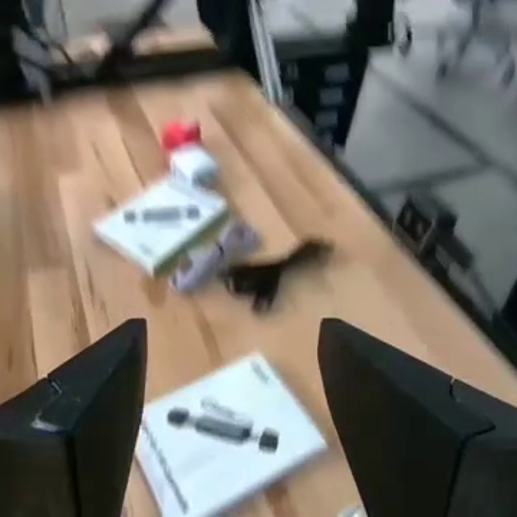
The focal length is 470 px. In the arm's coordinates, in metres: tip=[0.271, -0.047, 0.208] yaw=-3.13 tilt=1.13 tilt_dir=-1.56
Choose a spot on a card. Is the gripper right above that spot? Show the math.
Card: at (231, 430)
Spot straight below the gripper: below the picture
Error right in the picture ≈ 0.011 m
Error up in the picture ≈ 0.078 m
Picture right, in the arm's axes = (cos(yaw), sin(yaw)) = (cos(-3.13), sin(-3.13)) = (-1.000, -0.012)
Picture up, in the arm's axes = (-sin(yaw), cos(yaw)) = (0.012, -1.000)
Move = error right · picture right + error up · picture up = 0.011 · (-1.000, -0.012) + 0.078 · (0.012, -1.000) = (-0.010, -0.078) m
Goal = tip + move = (0.271, -0.047) + (-0.010, -0.078) = (0.261, -0.125) m
Length of the move = √((-0.010)² + (-0.078)²) = 0.079 m
Lined up (within 0.02 m)? 0.079 ≥ 0.02, so no
